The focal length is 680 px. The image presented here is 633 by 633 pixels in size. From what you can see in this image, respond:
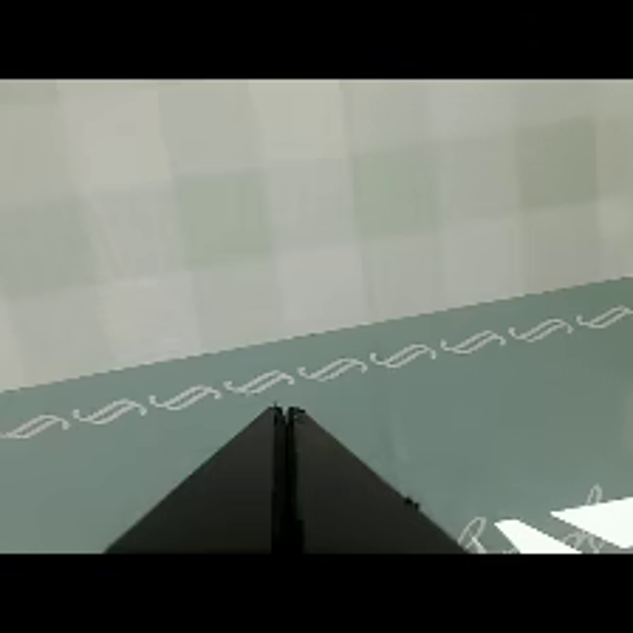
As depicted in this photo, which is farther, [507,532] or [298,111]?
[507,532]

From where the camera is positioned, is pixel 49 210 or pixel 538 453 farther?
pixel 538 453

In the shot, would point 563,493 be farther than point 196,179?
Yes

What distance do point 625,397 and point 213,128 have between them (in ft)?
0.80

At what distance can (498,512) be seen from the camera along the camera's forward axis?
13.66 inches

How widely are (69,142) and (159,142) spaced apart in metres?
0.04

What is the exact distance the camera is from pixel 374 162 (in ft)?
0.99

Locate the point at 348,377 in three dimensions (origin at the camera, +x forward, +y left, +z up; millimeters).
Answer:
(321, -25, -24)

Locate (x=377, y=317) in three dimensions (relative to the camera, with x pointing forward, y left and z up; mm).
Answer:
(317, -38, 4)

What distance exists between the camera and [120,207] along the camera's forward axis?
0.29m

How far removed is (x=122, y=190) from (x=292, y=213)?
73 mm

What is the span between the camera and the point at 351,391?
32.3 centimetres

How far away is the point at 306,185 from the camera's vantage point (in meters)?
0.30

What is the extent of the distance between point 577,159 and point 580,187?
0.01 m

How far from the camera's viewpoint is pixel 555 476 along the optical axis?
348 mm

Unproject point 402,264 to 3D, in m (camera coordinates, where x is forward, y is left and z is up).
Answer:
(0.314, -0.050, 0.029)

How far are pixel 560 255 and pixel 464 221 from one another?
0.170ft

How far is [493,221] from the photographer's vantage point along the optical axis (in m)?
0.32

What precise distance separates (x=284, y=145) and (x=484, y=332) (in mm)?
130

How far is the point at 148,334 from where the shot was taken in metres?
0.30

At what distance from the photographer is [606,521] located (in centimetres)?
35.7
